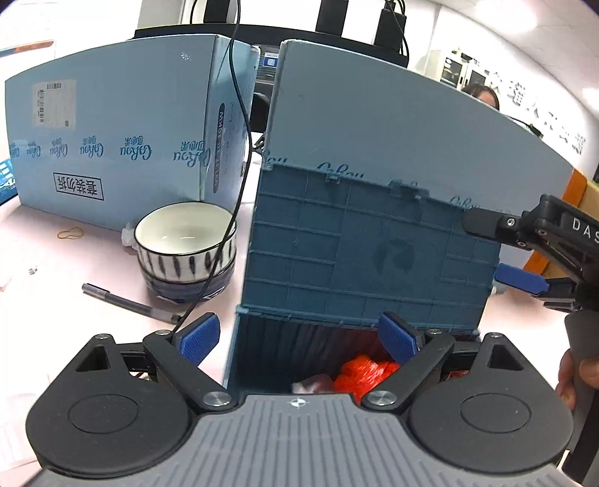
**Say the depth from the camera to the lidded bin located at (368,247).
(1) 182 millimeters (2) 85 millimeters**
1

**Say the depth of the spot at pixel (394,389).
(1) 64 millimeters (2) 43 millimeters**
1

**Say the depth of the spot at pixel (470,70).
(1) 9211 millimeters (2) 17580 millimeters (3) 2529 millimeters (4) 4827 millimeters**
3

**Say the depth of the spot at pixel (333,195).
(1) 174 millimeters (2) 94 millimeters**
1

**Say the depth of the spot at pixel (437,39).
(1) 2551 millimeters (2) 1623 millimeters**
1

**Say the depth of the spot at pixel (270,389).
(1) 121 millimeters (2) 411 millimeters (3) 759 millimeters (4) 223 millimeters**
4

